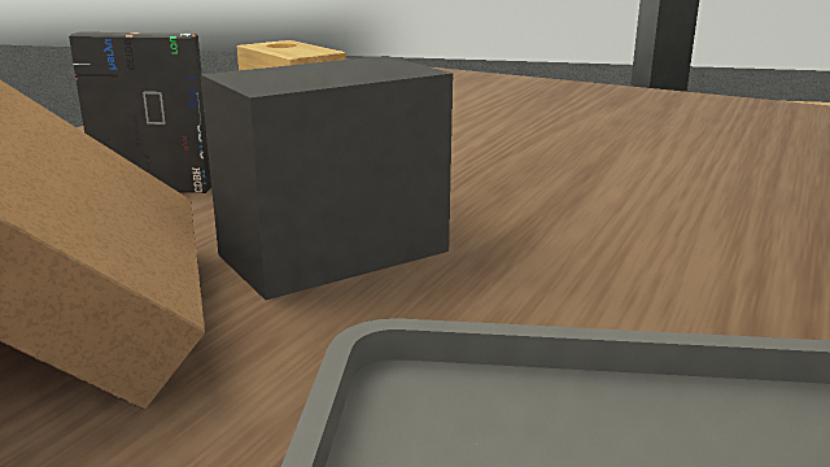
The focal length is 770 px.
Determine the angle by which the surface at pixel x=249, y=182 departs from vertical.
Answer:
0°
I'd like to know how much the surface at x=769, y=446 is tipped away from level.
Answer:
0°
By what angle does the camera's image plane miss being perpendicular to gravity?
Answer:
68°
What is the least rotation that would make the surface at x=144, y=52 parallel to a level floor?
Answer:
90°
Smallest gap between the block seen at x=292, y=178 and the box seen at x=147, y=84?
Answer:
6.6 centimetres
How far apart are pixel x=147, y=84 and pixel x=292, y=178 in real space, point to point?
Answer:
12.1 centimetres
